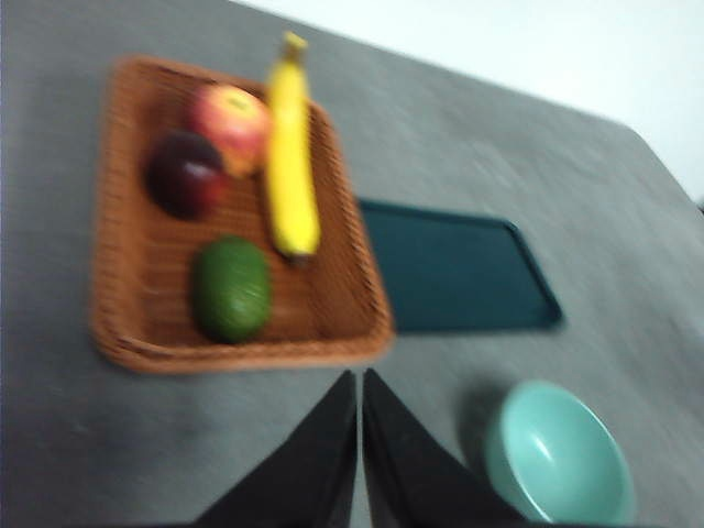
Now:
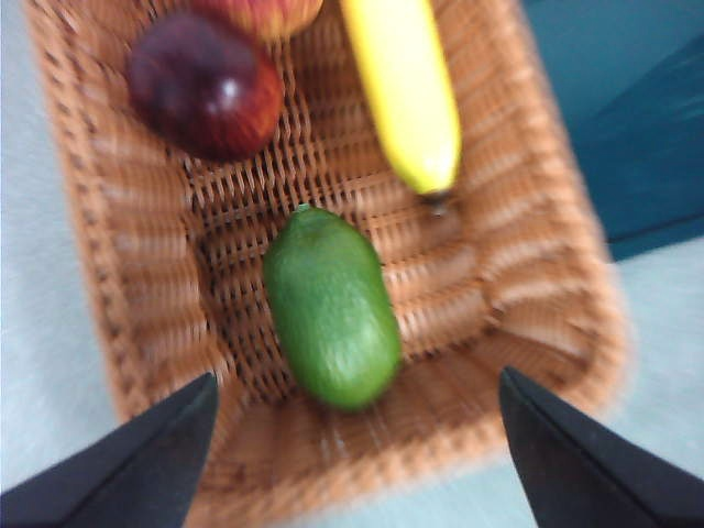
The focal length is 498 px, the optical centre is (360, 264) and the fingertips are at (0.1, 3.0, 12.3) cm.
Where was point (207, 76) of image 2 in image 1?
[190, 160]
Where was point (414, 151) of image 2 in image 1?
[294, 229]
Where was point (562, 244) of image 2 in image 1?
[362, 278]
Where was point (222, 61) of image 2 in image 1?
[200, 155]
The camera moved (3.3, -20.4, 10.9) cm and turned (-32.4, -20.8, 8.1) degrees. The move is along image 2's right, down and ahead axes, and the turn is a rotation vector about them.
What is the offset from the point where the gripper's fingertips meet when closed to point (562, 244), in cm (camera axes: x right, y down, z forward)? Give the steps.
Match in image 1: (362, 278)
Lens distortion: small
Without the rotation = (362, 278) rotated by (32.4, 20.8, -8.1) degrees = (552, -64)
Shift in y = -64 − 244 = -308 px
Pixels from centre = -64 − 264 = -328 px
Depth = (focal length × move down − pixels from centre × move ahead) ÷ shift = (498 × (-20.4) − (-328) × 10.9) ÷ (-308) = (-10159.2 − (-3575.2)) ÷ (-308) = -6584 ÷ (-308) = 21.4 cm
Right of the camera = (x − centre x) × depth ÷ focal length = (562 − 360) × 21.4 ÷ 498 = 8.7 cm
Down from the camera = (y − centre y) × depth ÷ focal length = (244 − 264) × 21.4 ÷ 498 = -0.9 cm
From the fingertips = (right, down, depth) − fingertips = (8.7, -0.9, 21.4) − (0.1, 3.0, 12.3) = (8.6, -3.9, 9.1) cm
If I closed now, would that point be between the fingertips? no
